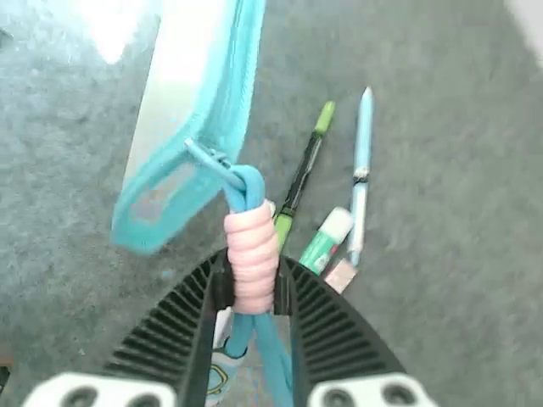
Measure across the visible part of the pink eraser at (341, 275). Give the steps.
Real size ≈ 1.7 cm
Endpoints: (333, 267), (349, 283)
Size in the image = sqrt((349 - 333)^2 + (283 - 267)^2) = 23 px
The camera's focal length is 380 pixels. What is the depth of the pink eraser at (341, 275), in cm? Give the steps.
Distance from the camera = focal length * real size / size in the image = 380 * 1.7 / 23 = 28.1 cm
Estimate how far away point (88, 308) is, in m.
0.271
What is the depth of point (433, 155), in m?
0.329
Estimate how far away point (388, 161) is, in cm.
32.2
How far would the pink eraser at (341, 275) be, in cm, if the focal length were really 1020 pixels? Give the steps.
Distance from the camera = focal length * real size / size in the image = 1020 * 1.7 / 23 = 75.4 cm
